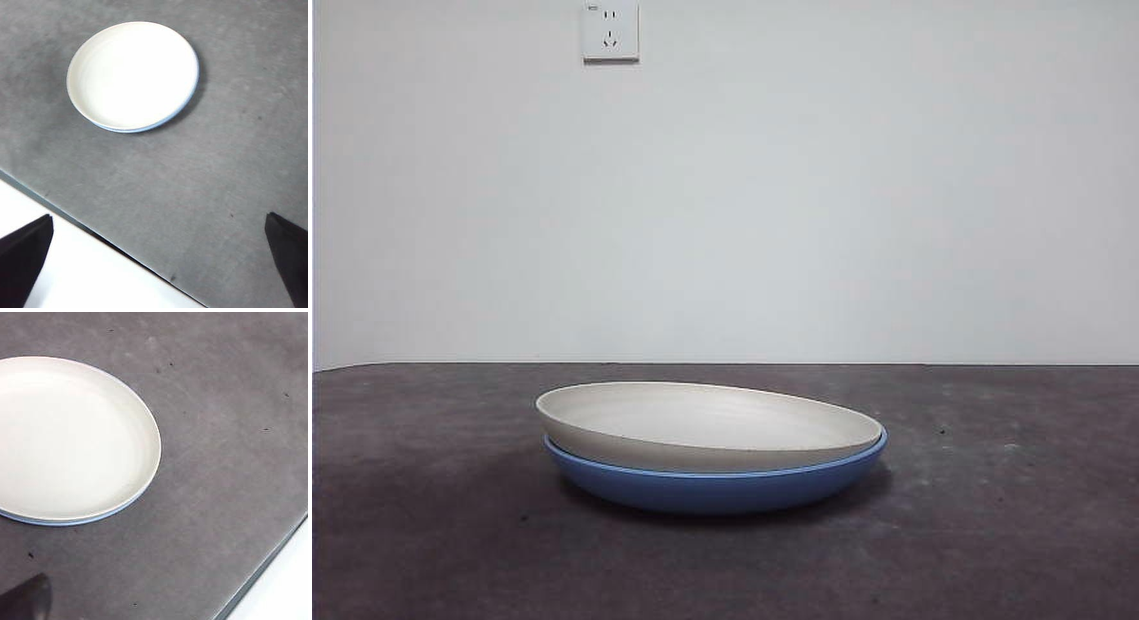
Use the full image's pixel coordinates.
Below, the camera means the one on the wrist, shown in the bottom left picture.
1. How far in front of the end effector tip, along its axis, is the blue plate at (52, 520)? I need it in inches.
9.5
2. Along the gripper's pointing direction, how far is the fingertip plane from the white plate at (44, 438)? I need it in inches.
12.6
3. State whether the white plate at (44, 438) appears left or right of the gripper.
left
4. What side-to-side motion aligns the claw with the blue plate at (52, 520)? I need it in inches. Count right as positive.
-5.6
